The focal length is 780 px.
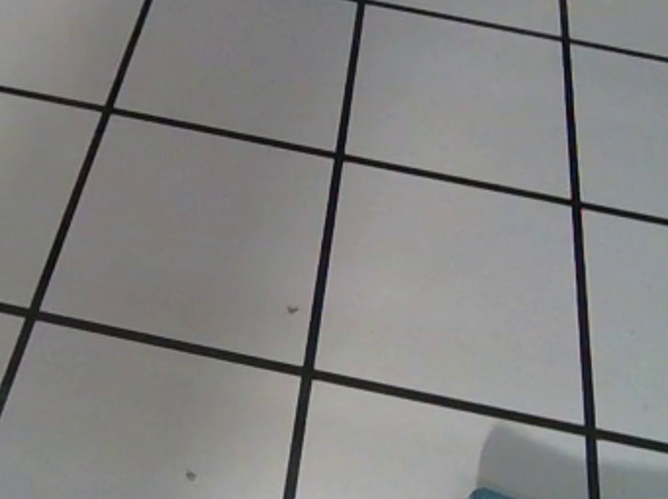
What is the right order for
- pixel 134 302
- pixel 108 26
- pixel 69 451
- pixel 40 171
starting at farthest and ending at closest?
pixel 108 26
pixel 40 171
pixel 134 302
pixel 69 451

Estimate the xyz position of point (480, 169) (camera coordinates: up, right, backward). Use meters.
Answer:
(0.034, 0.060, -0.339)

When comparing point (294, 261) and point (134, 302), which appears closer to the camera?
point (134, 302)

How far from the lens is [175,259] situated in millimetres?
286

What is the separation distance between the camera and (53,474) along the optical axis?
0.771 ft

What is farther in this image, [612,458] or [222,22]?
[222,22]

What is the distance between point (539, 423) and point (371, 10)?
8.24 inches

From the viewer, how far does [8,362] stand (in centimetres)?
25.1

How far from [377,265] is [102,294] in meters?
0.10

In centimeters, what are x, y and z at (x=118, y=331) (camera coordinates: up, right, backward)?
(-2.9, -7.6, -26.6)

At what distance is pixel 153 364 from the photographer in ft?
0.86

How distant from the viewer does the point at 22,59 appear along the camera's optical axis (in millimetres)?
324

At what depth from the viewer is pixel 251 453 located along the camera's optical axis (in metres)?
0.25

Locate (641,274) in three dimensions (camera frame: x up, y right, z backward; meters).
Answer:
(-0.010, 0.119, -0.324)

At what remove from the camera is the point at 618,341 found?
1.002 ft

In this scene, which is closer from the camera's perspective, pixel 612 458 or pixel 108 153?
pixel 612 458

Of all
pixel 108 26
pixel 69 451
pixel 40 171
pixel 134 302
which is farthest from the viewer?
pixel 108 26

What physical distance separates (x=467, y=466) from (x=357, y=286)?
0.07 m

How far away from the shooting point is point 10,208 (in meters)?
0.28

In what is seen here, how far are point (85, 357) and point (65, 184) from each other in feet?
0.25

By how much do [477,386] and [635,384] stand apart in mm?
59

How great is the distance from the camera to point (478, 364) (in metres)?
0.29

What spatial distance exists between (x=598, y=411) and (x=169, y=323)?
0.15m
